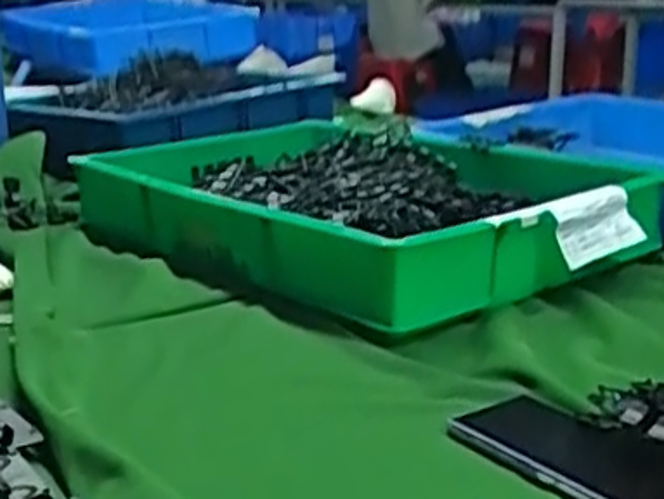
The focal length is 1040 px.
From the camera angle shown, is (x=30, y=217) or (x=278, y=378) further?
(x=30, y=217)

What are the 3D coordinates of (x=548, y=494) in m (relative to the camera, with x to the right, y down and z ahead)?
(0.120, 0.136, 0.574)

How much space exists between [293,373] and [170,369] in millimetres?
90

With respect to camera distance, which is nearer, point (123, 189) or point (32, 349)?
point (32, 349)

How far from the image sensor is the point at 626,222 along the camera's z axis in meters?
0.85

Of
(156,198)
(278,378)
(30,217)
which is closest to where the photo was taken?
(278,378)

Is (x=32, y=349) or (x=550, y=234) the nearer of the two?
(x=32, y=349)

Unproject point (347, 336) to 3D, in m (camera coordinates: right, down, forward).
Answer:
(0.012, 0.066, 0.785)

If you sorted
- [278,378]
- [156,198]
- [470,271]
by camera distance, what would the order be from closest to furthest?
[278,378], [470,271], [156,198]

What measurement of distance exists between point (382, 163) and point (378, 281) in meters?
0.34

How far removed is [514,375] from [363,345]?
0.13 meters

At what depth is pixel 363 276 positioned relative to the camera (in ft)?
2.51

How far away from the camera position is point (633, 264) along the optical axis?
920 millimetres

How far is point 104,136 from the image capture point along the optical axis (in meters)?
1.11

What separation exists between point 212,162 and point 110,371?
404 mm

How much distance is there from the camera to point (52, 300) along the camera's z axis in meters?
0.80

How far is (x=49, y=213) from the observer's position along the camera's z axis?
1.12 metres

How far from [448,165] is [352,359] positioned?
348mm

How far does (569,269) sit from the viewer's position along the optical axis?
0.84 metres

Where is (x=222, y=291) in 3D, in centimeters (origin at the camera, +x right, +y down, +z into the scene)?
(-9.3, 3.6, 88.2)

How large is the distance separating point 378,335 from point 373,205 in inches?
8.05

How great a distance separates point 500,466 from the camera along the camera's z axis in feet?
1.98

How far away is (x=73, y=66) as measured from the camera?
5.109ft
